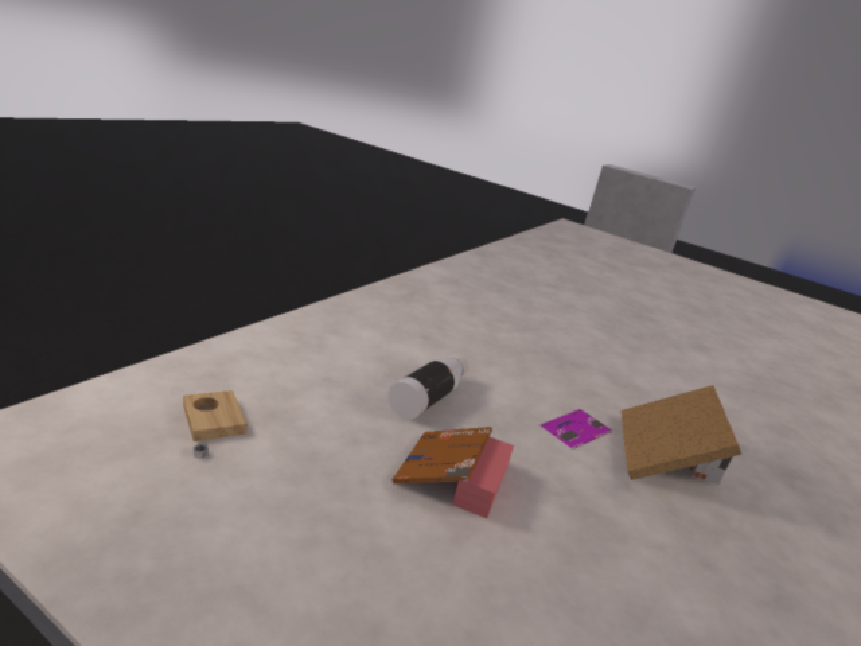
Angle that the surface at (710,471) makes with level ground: 90 deg
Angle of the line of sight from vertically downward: 66 deg
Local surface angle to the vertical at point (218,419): 90 deg
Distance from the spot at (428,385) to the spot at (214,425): 24 cm
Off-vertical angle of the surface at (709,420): 53 deg
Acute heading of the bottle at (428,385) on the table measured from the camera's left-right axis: 58 deg
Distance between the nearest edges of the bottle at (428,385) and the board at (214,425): 17 cm
